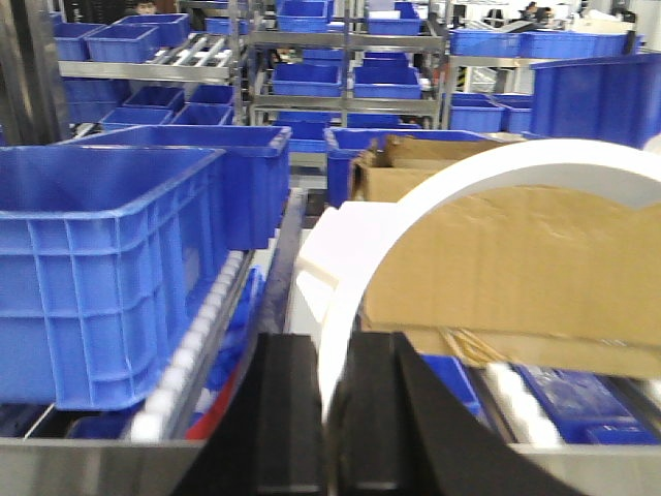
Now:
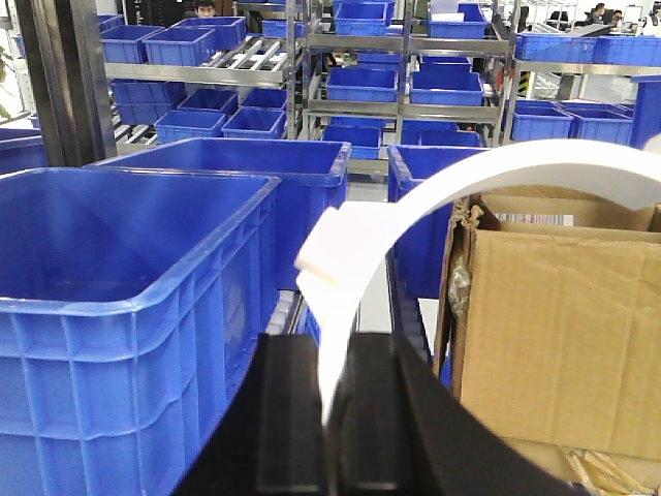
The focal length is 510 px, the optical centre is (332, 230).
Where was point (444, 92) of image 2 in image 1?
[385, 86]
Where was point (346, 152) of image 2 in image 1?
[286, 133]
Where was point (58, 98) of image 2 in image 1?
[17, 88]
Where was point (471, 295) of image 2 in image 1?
hidden
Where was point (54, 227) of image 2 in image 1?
[23, 199]
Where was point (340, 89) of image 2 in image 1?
[286, 84]
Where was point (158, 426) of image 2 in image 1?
[136, 312]
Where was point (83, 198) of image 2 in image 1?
[49, 173]
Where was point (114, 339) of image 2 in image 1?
[102, 239]
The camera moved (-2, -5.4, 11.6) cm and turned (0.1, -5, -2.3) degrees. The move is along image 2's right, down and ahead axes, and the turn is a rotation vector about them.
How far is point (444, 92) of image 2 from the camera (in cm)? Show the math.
In image 1: (385, 86)
Lens distortion: small
With the camera's turn undone = (385, 86) rotated by (-0.1, 5, 2.3) degrees = (436, 88)
Parallax in x = 436 - 444 = -8 px, too small to triangulate
Depth ≈ 240.9 cm
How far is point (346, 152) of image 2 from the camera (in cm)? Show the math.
In image 1: (286, 133)
Lens distortion: small
With the camera's turn undone = (286, 133) rotated by (-0.1, 5, 2.3) degrees = (335, 133)
Parallax in y = 133 - 152 = -19 px
Pixels from centre = 133 - 230 = -97 px
Depth = (focal length · move down - pixels from centre · move ahead) / parallax = (510 · (-5.4) - (-97) · 11.6) / (-19) = (-2754 - (-1125.2)) / (-19) = -1628.8 / (-19) = 85.7 cm
